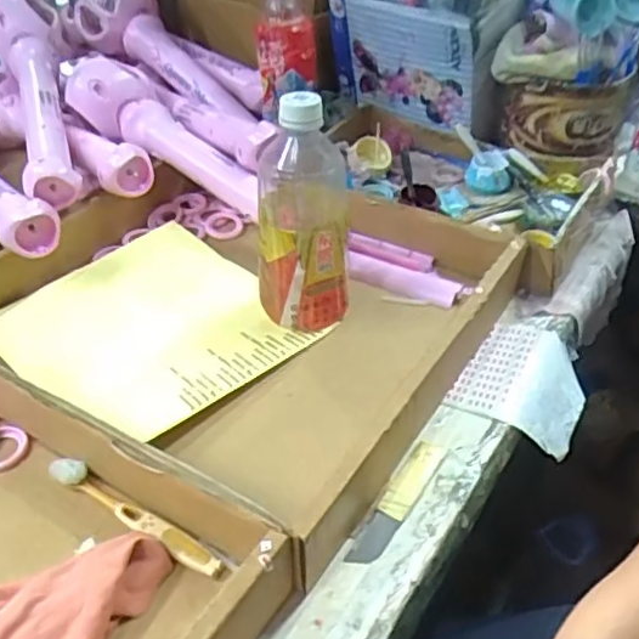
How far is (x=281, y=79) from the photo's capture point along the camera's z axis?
29.31 inches

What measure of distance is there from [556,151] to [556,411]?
33.1 cm

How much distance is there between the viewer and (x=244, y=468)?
48.4 centimetres

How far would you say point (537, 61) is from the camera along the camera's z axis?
2.329 feet

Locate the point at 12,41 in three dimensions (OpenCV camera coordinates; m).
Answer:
(-0.327, -0.296, 0.755)

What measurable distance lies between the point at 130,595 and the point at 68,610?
3.3 cm

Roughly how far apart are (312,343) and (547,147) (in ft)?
1.200

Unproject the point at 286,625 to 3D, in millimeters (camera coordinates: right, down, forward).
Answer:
(-19, 171, 406)

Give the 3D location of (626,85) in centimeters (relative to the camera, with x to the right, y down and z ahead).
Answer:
(31.6, -24.1, 72.7)

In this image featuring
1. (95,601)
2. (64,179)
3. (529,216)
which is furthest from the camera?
(529,216)

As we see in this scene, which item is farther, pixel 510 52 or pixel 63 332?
pixel 510 52

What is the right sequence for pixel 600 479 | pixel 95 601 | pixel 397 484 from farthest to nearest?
1. pixel 600 479
2. pixel 397 484
3. pixel 95 601

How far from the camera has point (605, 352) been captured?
0.978 m

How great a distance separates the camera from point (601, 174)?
26.84 inches

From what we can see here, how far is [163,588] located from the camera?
0.414 m

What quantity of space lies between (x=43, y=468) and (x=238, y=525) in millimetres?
160

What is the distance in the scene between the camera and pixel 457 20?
0.701 metres

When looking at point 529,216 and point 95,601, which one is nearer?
point 95,601

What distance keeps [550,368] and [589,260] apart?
0.518 feet

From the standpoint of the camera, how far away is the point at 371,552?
44.0 cm

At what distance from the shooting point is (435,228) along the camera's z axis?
2.088 feet

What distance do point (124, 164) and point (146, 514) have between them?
33.6 centimetres

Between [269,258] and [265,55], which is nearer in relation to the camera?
[269,258]
